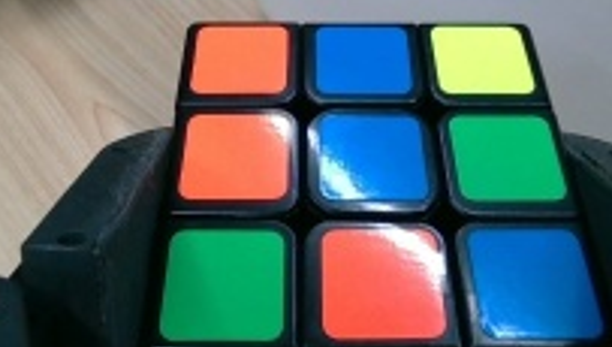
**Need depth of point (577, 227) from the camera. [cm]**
Maybe 8.8 cm.

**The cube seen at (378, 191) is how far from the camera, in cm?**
Approximately 9.1 cm.

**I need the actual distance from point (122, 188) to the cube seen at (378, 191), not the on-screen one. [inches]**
Just about 1.4 in.

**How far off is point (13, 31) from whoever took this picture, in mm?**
About 322 mm from the camera.

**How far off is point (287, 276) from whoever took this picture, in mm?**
84 mm from the camera.

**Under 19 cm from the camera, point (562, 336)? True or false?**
true

